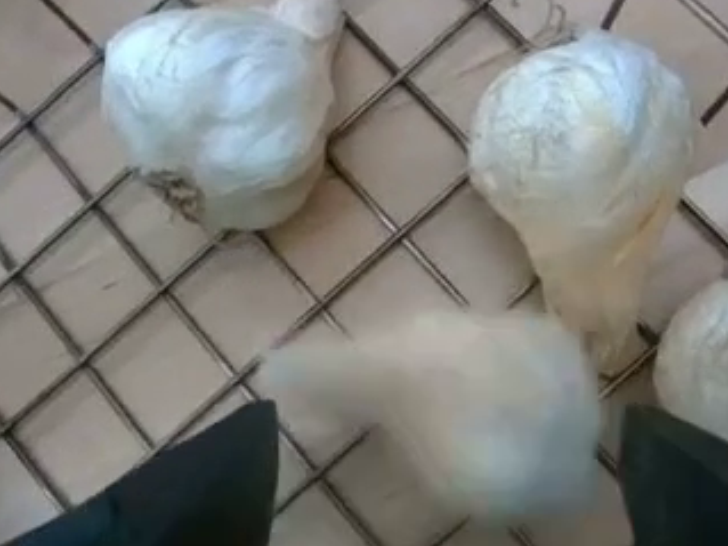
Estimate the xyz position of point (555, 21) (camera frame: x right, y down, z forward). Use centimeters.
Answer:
(4.6, -6.0, 17.9)

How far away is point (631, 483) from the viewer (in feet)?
0.33

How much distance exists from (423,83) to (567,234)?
0.202ft

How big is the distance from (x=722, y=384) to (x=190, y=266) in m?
0.12

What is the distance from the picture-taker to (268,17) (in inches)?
6.06

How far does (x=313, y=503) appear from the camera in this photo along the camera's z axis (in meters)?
0.17

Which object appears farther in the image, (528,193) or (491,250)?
(491,250)

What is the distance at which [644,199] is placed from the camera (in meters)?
0.14

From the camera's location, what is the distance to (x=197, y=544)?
0.06 m

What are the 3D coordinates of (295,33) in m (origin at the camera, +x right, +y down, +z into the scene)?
(-0.014, -0.048, 0.152)

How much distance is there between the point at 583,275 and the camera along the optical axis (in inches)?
5.70

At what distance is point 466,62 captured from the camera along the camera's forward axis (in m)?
0.18

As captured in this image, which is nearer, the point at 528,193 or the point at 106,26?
the point at 528,193

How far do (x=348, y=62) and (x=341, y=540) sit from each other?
0.11 m

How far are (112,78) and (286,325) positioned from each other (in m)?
0.07

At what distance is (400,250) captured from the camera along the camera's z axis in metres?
0.17

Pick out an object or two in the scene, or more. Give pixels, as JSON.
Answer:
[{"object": "blurred bulb", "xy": [459, 416]}]

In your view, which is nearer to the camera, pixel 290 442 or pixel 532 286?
pixel 290 442
